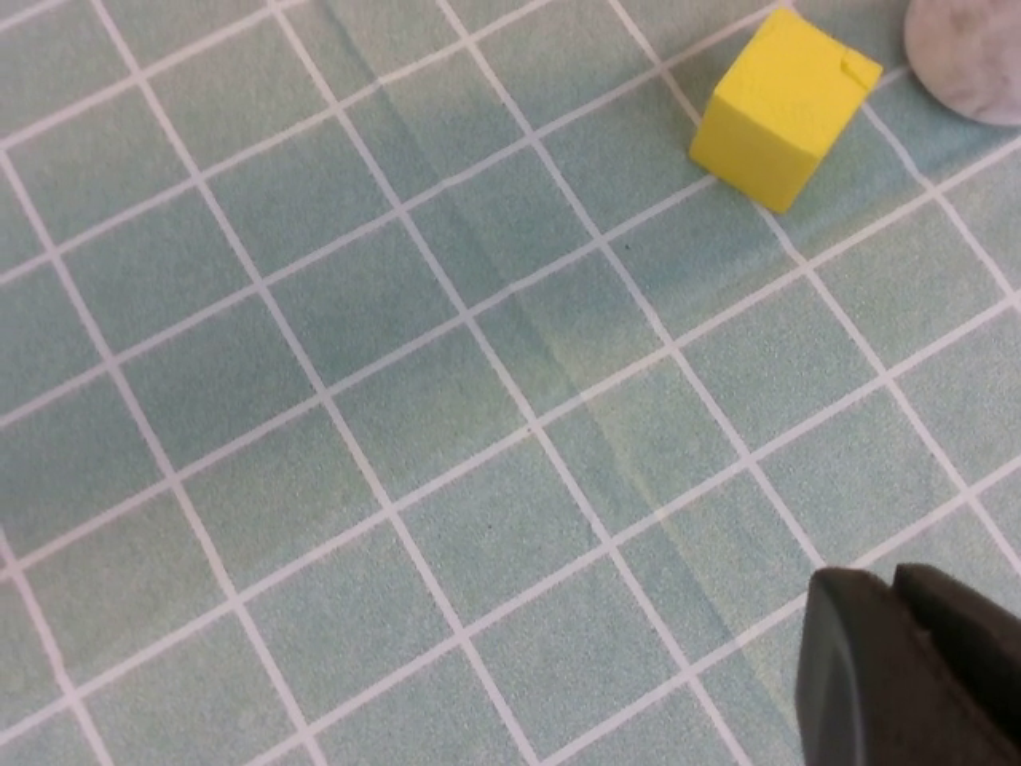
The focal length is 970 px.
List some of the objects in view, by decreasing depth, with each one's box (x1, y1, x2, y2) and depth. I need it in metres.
1. pinkish white round object: [905, 0, 1021, 126], 0.279 m
2. yellow cube: [691, 8, 882, 212], 0.268 m

